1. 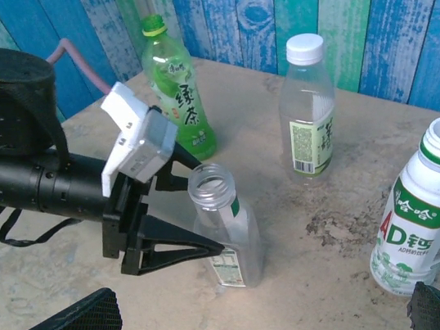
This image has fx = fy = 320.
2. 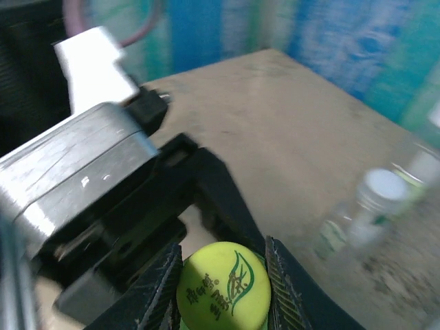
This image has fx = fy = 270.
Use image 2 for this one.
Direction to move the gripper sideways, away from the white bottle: left.
